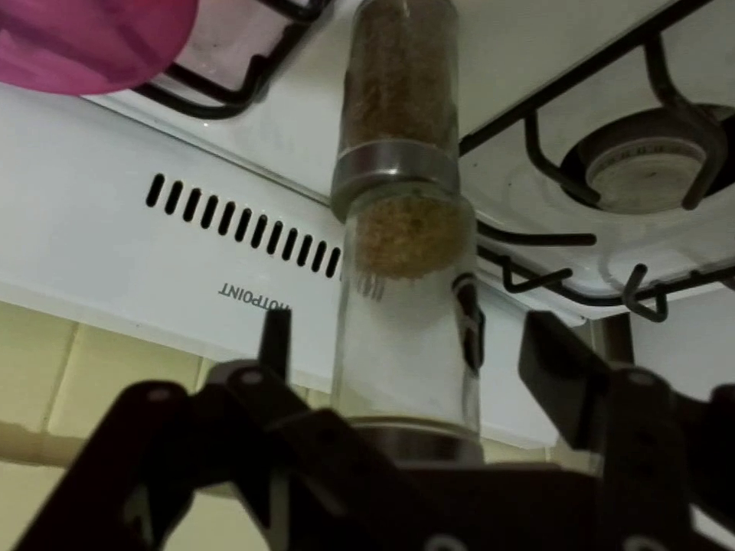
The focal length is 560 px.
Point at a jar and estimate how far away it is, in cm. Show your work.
Position in the image: (407, 333)
Endpoints: (345, 232), (476, 232)
Apparent size = 476 - 345 = 131 px
True size ≈ 4.1 cm
Distance = focal length * true size / apparent size = 560 * 4.1 / 131 = 17.5 cm
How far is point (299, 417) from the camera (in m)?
0.100
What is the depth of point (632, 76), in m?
0.256
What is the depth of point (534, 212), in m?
0.359
